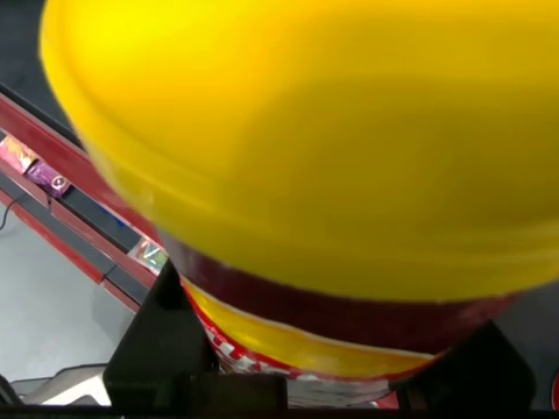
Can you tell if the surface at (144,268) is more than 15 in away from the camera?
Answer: Yep
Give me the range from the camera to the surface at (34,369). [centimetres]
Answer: Approximately 110 cm
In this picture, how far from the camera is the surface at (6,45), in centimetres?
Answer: Approximately 41 cm
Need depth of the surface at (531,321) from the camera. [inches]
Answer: Approximately 11 in
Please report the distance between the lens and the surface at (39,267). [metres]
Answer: Approximately 1.21 m
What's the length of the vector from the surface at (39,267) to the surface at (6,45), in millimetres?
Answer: Approximately 1001 mm
